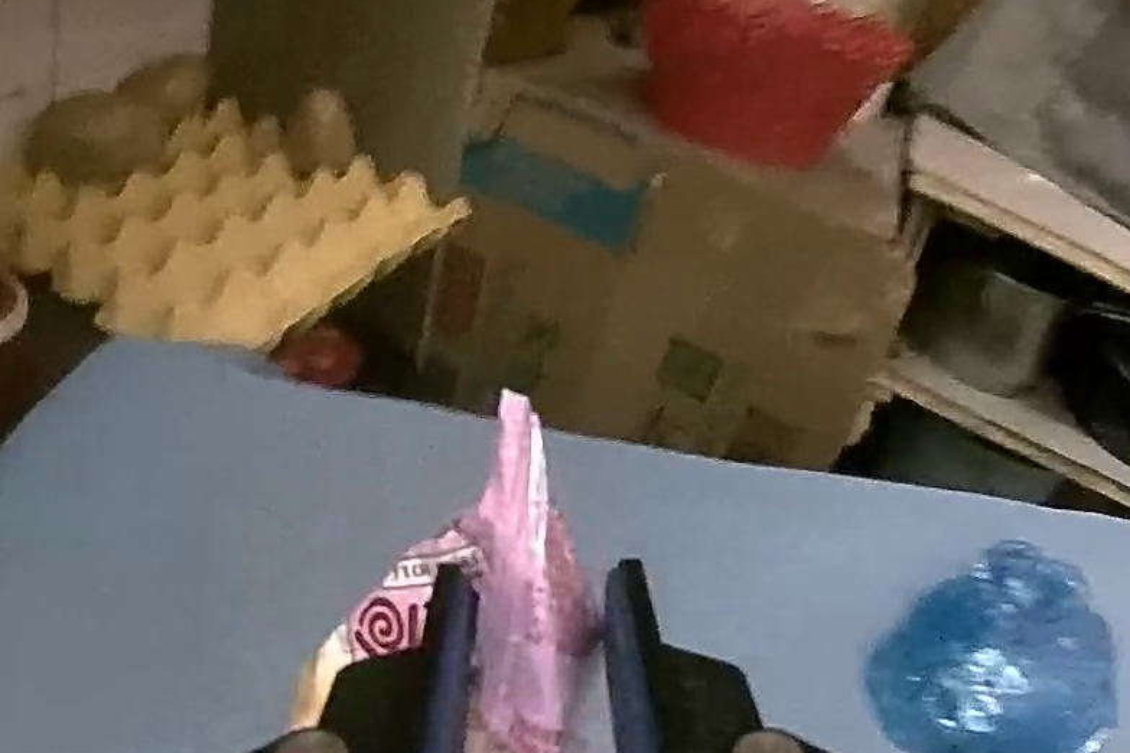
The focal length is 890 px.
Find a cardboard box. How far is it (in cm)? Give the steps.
Position in the image: (648, 289)
Edges: (471, 208), (898, 323)
Size in the image = √((898 − 471)² + (323 − 208)²) = 442 px
Real size ≈ 33.8 cm
Distance from the camera = focal length × real size / size in the image = 890 × 33.8 / 442 = 68.1 cm
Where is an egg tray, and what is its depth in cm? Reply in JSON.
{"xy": [215, 231], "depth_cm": 56.5}
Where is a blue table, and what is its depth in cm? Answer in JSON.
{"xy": [129, 563], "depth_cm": 28.0}
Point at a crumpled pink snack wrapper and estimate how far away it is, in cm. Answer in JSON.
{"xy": [528, 685], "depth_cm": 10.9}
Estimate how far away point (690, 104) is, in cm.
66.1
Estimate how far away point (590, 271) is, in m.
0.682
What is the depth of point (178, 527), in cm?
29.9
